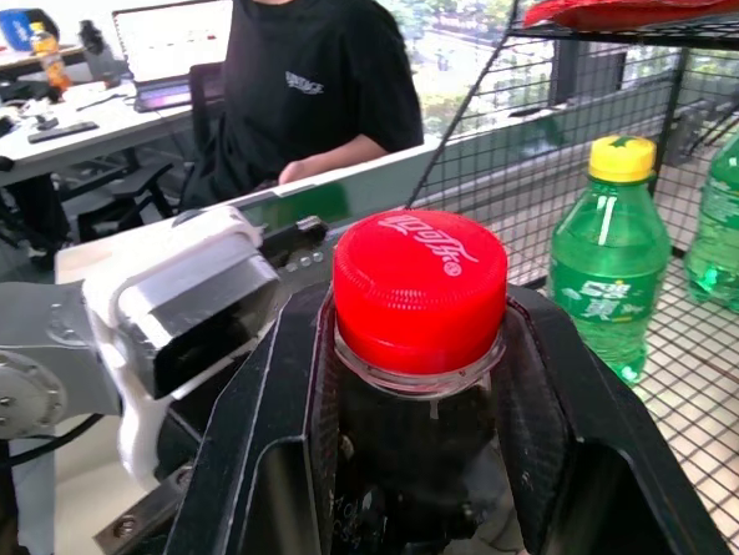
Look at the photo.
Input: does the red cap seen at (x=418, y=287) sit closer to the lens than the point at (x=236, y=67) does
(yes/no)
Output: yes
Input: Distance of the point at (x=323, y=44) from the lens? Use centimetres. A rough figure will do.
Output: 81 cm
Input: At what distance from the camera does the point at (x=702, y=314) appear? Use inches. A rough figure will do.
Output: 14 in
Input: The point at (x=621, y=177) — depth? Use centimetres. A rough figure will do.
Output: 24 cm
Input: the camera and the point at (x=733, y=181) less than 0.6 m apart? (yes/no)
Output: yes
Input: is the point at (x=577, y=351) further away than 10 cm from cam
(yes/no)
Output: no
